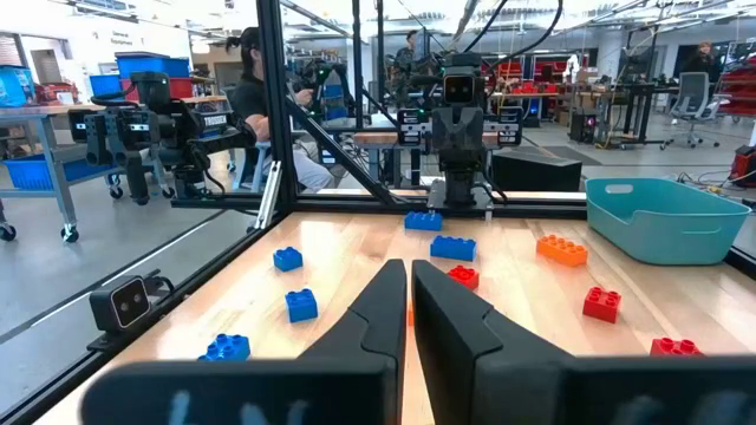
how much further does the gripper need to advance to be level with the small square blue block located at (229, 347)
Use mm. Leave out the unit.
199
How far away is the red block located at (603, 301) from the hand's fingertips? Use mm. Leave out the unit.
401
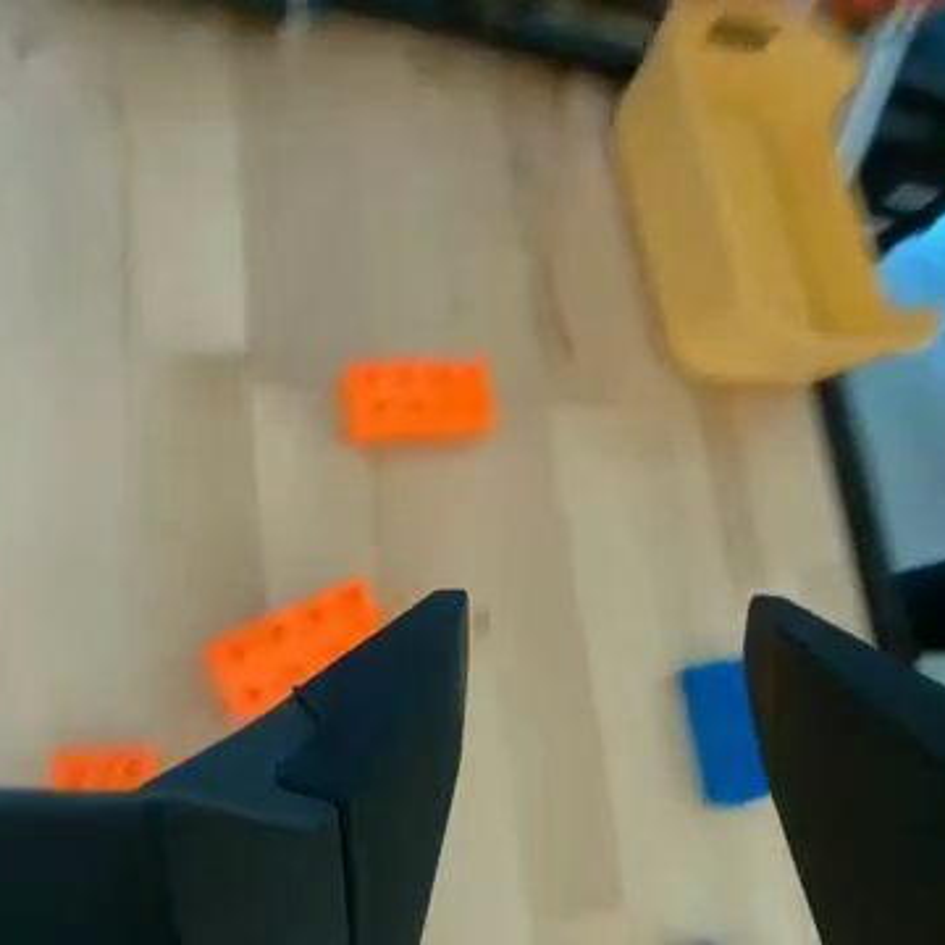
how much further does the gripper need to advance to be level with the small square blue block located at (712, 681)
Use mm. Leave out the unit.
249
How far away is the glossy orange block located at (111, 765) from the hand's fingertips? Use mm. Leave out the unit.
231
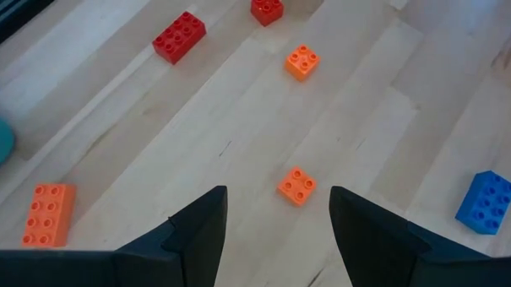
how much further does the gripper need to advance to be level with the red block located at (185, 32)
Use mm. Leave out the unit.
273
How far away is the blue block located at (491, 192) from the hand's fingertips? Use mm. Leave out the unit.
315
